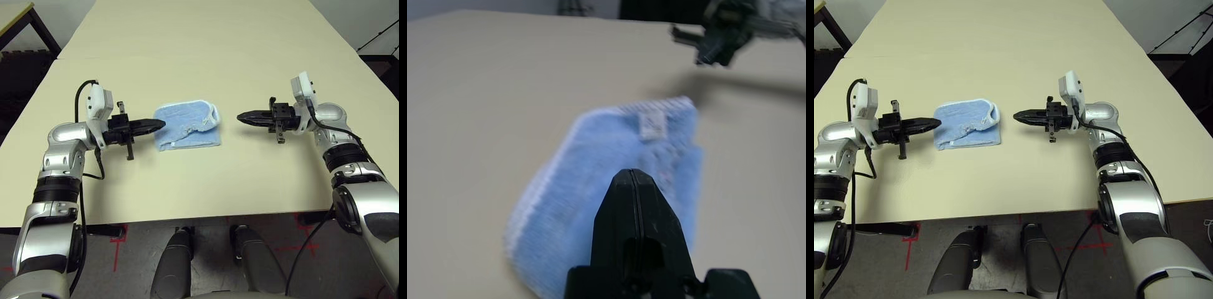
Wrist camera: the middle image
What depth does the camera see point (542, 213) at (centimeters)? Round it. It's about 17 centimeters away.
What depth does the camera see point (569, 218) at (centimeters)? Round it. It's about 18 centimeters away.
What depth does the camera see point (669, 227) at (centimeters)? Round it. It's about 9 centimeters away.
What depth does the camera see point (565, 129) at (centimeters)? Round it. It's about 32 centimeters away.
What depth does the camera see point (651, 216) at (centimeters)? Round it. It's about 9 centimeters away.
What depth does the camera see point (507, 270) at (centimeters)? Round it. It's about 19 centimeters away.
